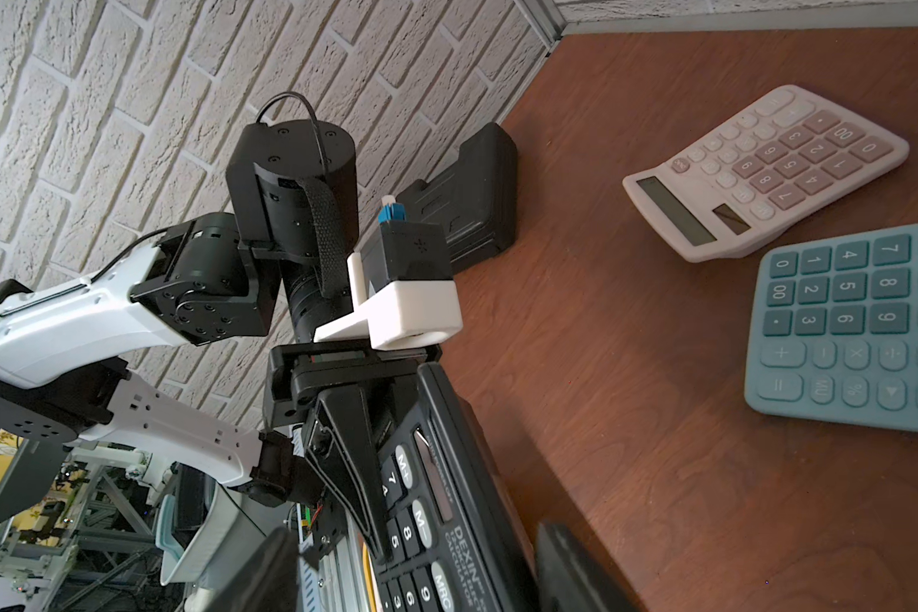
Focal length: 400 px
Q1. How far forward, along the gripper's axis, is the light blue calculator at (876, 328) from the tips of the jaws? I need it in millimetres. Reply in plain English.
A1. The forward distance from the fingertips along the gripper's pointing direction to the light blue calculator at (876, 328) is 149 mm.

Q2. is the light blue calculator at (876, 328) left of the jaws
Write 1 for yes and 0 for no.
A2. 0

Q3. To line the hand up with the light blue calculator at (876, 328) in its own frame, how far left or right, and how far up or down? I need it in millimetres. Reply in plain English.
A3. In the gripper frame, pointing the fingers straight at the light blue calculator at (876, 328) calls for a shift of 271 mm right and 20 mm down.

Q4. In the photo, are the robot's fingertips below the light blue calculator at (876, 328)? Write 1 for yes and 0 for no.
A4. 1.

